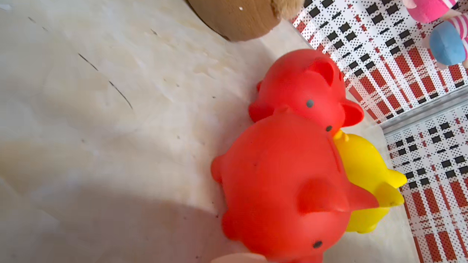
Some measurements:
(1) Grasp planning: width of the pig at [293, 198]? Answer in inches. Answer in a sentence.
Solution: The width across the pig at [293, 198] works out to 4.1 in.
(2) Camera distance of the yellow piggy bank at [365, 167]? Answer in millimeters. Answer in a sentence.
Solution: The z-distance from the camera to the yellow piggy bank at [365, 167] is 298 mm.
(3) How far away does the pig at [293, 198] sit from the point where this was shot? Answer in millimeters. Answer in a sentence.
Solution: Relative to the camera, the pig at [293, 198] sits at a depth of 169 mm.
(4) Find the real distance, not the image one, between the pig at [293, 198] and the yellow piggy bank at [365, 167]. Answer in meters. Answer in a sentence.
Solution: The real-world distance between the pig at [293, 198] and the yellow piggy bank at [365, 167] is approximately 0.161 m.
